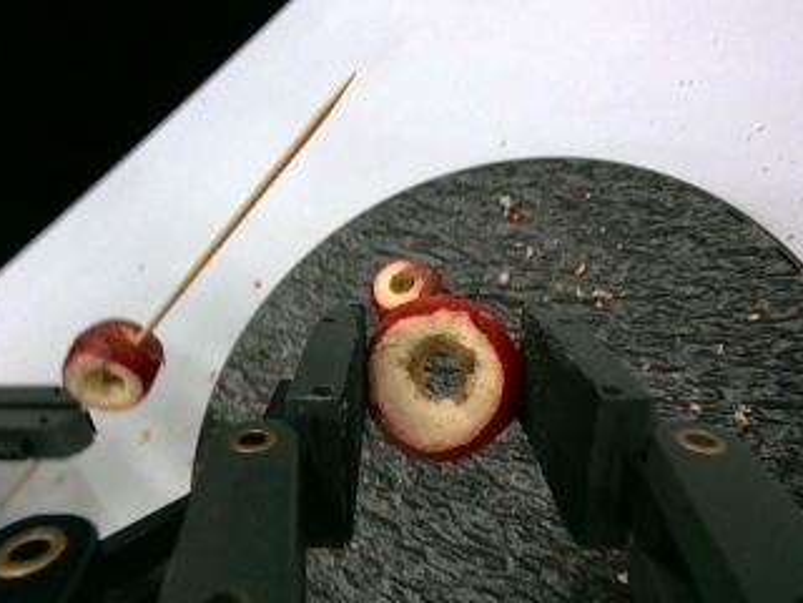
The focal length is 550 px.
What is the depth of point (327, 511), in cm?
7.2
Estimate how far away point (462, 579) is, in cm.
15.4
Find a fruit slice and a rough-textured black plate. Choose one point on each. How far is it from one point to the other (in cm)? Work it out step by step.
Fruit slice: pixel (440, 420), depth ~ 9.2 cm
Rough-textured black plate: pixel (631, 249), depth ~ 18.9 cm
Offset in the image plane ~ 8.3 cm
Depth offset = 18.9 - 9.2 = 9.7 cm
Total distance = sqrt(offset in the image plane**2 + depth offset**2) = sqrt(8.3**2 + 9.7**2) = 12.8 cm
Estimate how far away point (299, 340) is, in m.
0.229
